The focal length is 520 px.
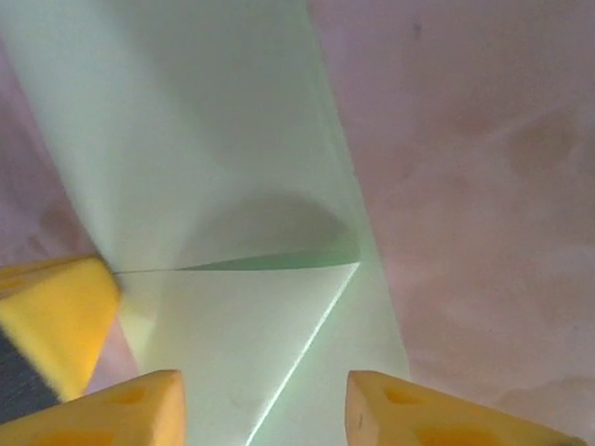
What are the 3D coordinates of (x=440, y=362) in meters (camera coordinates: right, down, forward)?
(0.026, 0.025, 0.096)

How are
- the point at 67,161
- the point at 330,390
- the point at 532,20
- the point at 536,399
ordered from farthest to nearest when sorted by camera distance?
the point at 67,161 > the point at 330,390 > the point at 536,399 > the point at 532,20

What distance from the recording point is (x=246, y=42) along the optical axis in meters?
0.094

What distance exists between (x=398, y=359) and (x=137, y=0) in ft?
0.299

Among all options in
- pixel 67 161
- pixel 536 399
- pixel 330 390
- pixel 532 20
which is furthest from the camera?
pixel 67 161

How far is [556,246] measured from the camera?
7.6 centimetres

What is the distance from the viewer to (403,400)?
0.264ft

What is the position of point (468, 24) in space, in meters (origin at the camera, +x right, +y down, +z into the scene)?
(0.024, -0.027, 0.071)

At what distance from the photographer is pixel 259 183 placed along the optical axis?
0.346 ft

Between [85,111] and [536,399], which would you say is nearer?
[536,399]

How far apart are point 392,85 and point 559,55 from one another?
23mm

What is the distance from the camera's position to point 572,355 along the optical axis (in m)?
0.081

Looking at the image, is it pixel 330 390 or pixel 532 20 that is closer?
pixel 532 20

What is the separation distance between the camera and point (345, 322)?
10.6 cm

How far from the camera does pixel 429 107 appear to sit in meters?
0.079

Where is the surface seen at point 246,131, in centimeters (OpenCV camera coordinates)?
(-1.0, -1.8, 10.2)

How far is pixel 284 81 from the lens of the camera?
0.092 m

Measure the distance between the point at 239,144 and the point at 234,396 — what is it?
7.3cm

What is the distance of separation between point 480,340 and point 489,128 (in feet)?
0.120

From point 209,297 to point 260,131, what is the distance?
50 mm

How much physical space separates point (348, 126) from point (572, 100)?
3.4 centimetres

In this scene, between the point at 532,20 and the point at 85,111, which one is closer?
the point at 532,20

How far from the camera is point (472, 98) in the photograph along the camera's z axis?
0.075 m
